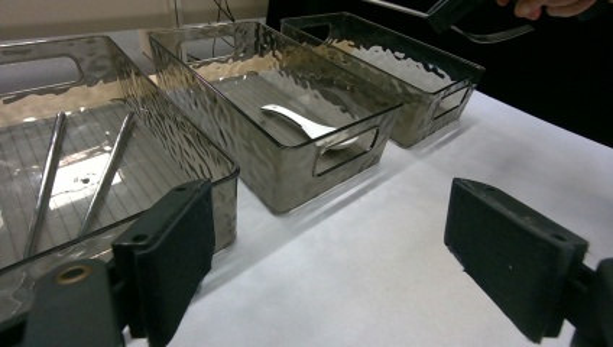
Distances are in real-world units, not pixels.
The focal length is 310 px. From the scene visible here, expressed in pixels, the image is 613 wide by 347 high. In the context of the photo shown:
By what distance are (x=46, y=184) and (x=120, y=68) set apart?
5.64 inches

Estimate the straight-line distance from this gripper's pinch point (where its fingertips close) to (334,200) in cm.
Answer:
19.1

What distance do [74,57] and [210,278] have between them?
0.905 ft

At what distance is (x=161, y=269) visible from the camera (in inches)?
2.52

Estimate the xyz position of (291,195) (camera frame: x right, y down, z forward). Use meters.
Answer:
(-0.013, 0.019, 0.270)

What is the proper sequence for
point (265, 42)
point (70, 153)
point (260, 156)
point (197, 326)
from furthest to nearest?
point (265, 42), point (70, 153), point (260, 156), point (197, 326)

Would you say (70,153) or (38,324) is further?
(70,153)

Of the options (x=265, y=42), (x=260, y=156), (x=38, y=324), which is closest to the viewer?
(x=38, y=324)

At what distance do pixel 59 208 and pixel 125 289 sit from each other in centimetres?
24.6

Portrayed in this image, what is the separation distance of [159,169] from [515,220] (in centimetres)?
29.3

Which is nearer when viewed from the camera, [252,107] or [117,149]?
[117,149]

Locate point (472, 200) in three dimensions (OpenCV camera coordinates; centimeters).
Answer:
(4.5, 0.7, 8.5)

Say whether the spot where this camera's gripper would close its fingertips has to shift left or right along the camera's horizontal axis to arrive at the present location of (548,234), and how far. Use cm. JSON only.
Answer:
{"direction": "right", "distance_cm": 4.1}

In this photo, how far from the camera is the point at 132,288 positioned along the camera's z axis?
0.063 m

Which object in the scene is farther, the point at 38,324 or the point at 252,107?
the point at 252,107

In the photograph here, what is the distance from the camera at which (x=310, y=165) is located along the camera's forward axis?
258mm

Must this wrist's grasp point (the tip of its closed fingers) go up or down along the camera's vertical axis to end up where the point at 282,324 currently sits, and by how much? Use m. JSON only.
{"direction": "down", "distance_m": 0.093}

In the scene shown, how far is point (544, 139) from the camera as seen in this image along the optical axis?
0.458 meters

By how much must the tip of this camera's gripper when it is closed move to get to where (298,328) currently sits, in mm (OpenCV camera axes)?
(-15, 96, 94)

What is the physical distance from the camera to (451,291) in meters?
0.245

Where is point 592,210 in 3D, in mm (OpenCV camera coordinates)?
(318, 41, 346)

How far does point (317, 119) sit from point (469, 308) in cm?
26.4

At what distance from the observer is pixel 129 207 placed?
10.21 inches

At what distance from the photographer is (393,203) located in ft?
1.024

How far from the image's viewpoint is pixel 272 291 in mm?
225

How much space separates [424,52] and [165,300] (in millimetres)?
507

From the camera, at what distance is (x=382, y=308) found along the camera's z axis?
8.92 inches
